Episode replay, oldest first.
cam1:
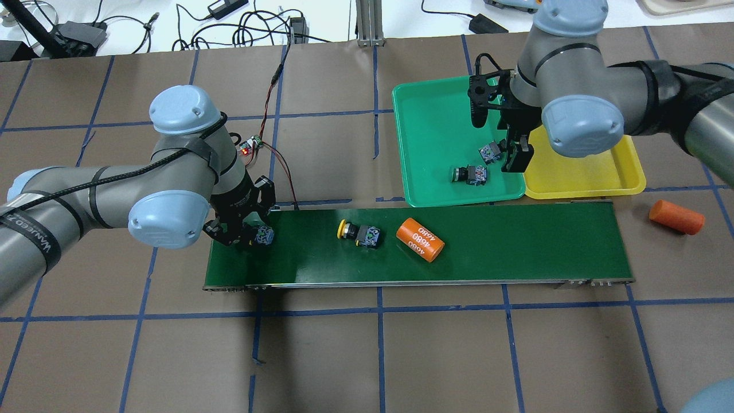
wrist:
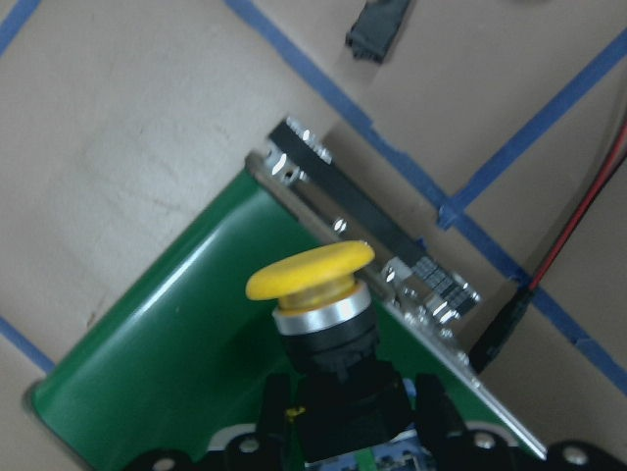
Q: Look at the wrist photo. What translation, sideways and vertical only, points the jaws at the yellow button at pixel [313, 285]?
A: left 0.013 meters, up 0.045 meters
